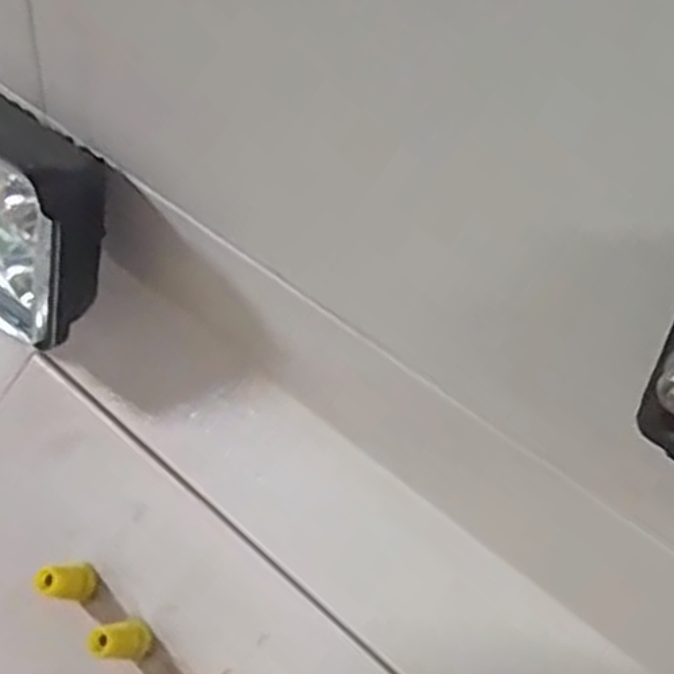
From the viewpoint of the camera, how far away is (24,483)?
38.6 centimetres

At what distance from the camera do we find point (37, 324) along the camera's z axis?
349mm

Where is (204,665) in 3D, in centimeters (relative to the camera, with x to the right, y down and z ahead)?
(-4.6, 11.3, 33.0)

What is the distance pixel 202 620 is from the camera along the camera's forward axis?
337 mm

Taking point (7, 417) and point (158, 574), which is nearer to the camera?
point (158, 574)

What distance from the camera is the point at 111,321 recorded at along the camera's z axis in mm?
381

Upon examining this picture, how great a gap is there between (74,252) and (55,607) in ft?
0.437

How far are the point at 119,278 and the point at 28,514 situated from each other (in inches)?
3.99

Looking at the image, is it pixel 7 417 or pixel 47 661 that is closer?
pixel 47 661

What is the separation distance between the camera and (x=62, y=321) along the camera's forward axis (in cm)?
35.4

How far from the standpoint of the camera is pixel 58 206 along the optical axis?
336 mm

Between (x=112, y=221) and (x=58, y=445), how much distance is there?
0.301 ft

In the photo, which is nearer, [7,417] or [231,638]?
[231,638]

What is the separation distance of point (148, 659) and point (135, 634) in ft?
0.034

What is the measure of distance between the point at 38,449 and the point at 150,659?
100 mm

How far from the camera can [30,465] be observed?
1.266ft

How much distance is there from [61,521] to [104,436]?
0.037 meters

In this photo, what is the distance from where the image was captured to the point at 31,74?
0.367m

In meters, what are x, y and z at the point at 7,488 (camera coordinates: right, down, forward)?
(-0.135, 0.062, 0.390)

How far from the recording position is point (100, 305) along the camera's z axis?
0.380 m

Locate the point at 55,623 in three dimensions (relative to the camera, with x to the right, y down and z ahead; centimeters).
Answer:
(-10.5, 10.7, 35.8)
